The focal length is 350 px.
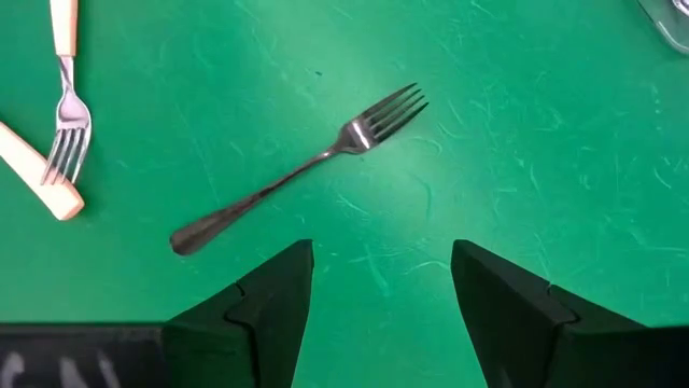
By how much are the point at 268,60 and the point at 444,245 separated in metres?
0.196

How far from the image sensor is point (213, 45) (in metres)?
0.266

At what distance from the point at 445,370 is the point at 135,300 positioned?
0.236 m

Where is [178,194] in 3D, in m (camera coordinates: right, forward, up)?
(-0.126, 0.258, 0.002)

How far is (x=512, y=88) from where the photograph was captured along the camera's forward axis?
277 mm

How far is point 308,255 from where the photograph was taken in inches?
3.89

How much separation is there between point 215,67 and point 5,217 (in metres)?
0.188

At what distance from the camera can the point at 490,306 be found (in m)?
0.081

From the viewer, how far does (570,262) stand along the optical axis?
0.889 ft

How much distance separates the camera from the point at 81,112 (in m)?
0.254

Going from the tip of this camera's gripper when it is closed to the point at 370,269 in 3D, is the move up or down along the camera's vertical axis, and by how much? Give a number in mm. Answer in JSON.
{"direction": "down", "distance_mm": 37}

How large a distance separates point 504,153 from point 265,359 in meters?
0.258

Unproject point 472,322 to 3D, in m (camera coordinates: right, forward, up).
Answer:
(0.033, 0.092, -0.033)

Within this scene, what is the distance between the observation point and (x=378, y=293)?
0.263 meters

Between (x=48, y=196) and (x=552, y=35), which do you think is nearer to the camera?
(x=48, y=196)

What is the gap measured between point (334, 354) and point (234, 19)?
26.6 centimetres

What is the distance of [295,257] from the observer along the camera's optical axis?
3.56 inches

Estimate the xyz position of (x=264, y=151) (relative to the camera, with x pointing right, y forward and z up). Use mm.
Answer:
(-63, 263, 34)

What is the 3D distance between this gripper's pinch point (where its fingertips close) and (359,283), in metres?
0.160

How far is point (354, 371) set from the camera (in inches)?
10.17

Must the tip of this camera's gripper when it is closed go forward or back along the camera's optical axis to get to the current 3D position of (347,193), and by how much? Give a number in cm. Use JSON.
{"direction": "forward", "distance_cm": 15.7}

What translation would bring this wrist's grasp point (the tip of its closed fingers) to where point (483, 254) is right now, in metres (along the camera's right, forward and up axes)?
(0.026, -0.017, 0.003)

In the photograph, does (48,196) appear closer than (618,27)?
Yes

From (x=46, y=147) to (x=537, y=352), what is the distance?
327 mm
